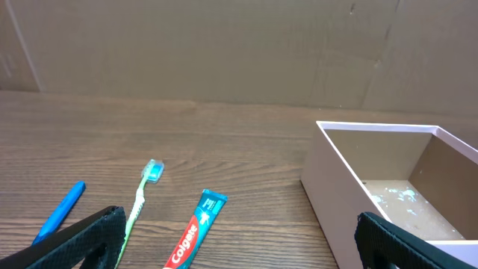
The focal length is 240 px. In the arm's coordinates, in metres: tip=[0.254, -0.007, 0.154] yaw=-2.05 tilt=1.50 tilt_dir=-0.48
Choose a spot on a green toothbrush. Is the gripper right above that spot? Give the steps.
Green toothbrush: at (153, 169)
Going straight down, the gripper lands: below the image
Error right in the image ≈ -0.113 m
Error up in the image ≈ 0.218 m
Image right, in the arm's axes = (cos(yaw), sin(yaw)) = (cos(-2.05), sin(-2.05)) = (-0.461, -0.887)
Image up, in the arm's axes = (-sin(yaw), cos(yaw)) = (0.887, -0.461)
Move = error right × image right + error up × image up = -0.113 × (-0.461, -0.887) + 0.218 × (0.887, -0.461) = (0.245, 0.000) m
Target = tip + move = (0.254, -0.007) + (0.245, 0.000) = (0.499, -0.007) m
Distance to move = √(0.245² + 0.000²) = 0.245 m
Lined up (within 0.02 m)? 0.245 ≥ 0.02, so no
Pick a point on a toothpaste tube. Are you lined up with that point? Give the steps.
Toothpaste tube: at (213, 200)
Going straight down, the gripper lands: below the image
Error right in the image ≈ -0.020 m
Error up in the image ≈ 0.164 m
Image right, in the arm's axes = (cos(yaw), sin(yaw)) = (cos(-2.05), sin(-2.05)) = (-0.461, -0.887)
Image up, in the arm's axes = (-sin(yaw), cos(yaw)) = (0.887, -0.461)
Move = error right × image right + error up × image up = -0.020 × (-0.461, -0.887) + 0.164 × (0.887, -0.461) = (0.155, -0.058) m
Target = tip + move = (0.254, -0.007) + (0.155, -0.058) = (0.409, -0.065) m
Distance to move = √(0.155² + (-0.058)²) = 0.165 m
Lined up (within 0.02 m)? 0.165 ≥ 0.02, so no
